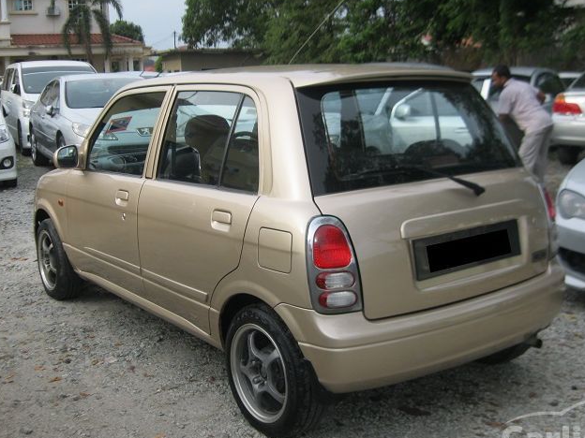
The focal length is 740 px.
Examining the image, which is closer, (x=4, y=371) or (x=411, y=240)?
(x=411, y=240)

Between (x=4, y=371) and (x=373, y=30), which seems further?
(x=373, y=30)

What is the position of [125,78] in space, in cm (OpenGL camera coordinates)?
(-297, 250, -1314)

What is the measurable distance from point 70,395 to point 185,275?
3.34ft

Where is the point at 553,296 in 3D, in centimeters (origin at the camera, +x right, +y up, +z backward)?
(135, -40, -382)

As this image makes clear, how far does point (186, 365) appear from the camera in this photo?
15.2 ft

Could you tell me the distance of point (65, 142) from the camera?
1159cm

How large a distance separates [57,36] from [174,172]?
44736mm

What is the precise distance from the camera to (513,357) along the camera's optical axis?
4352 millimetres

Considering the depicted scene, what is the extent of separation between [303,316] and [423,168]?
0.96 metres

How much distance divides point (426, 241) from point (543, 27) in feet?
50.1

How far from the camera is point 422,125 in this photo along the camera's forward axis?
3.81 metres

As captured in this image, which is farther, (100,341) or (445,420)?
(100,341)

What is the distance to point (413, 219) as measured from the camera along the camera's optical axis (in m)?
3.36

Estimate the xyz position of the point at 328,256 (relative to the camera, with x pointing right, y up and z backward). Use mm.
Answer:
(157, -165, -3212)

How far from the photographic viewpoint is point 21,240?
325 inches

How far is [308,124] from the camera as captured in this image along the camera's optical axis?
347 cm

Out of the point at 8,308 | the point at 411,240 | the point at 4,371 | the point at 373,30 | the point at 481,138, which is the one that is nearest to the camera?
the point at 411,240

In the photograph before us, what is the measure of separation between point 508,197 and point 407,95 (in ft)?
2.42

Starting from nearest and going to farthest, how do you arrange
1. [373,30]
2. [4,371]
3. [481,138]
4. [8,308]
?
[481,138], [4,371], [8,308], [373,30]

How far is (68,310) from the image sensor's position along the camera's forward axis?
5.74 m

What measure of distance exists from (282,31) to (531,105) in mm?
24785

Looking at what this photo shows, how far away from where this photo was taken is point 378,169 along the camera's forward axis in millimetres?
3497
